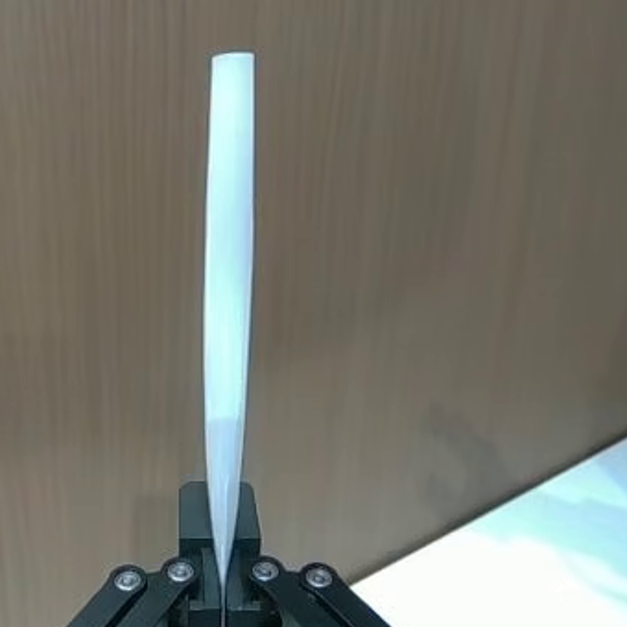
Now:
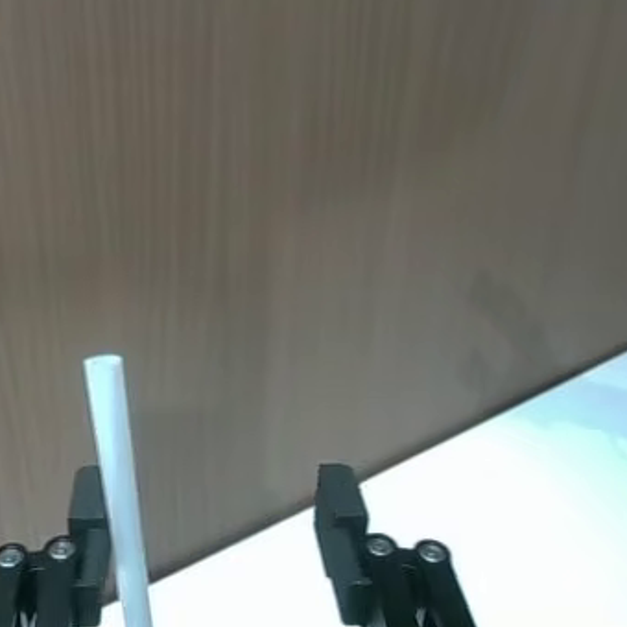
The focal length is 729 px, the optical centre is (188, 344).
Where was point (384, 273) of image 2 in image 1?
[347, 409]
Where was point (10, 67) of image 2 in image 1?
[33, 268]
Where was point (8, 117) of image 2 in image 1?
[30, 306]
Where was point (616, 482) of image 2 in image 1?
[565, 593]
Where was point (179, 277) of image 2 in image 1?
[168, 423]
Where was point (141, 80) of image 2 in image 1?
[137, 269]
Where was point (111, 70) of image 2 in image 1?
[114, 264]
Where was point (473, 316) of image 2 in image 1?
[430, 441]
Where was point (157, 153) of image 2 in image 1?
[150, 325]
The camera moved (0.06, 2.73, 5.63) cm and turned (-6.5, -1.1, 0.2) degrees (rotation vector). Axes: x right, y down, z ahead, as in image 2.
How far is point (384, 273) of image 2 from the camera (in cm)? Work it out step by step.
Match in image 1: (347, 409)
Lens distortion: small
Corrected for the turn = (347, 409) rotated by (6.5, 1.1, -0.2) degrees = (361, 326)
Shift in y = 326 − 273 = 53 px
Pixels from centre = 326 − 344 = -18 px
Depth = (focal length × move down − pixels from centre × move ahead) ÷ shift = (729 × 2.73 − (-18) × 5.63) ÷ 53 = (1990.17 − (-101.34)) ÷ 53 = 2091.51 ÷ 53 = 39.5 cm
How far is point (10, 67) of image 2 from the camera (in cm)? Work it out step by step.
Match in image 1: (33, 268)
Lens distortion: small
Corrected for the turn = (33, 268) rotated by (6.5, 1.1, -0.2) degrees = (44, 184)
Shift in y = 184 − 67 = 117 px
Pixels from centre = 184 − 344 = -160 px
Depth = (focal length × move down − pixels from centre × move ahead) ÷ shift = (729 × 2.73 − (-160) × 5.63) ÷ 117 = (1990.17 − (-900.8)) ÷ 117 = 2890.97 ÷ 117 = 24.7 cm
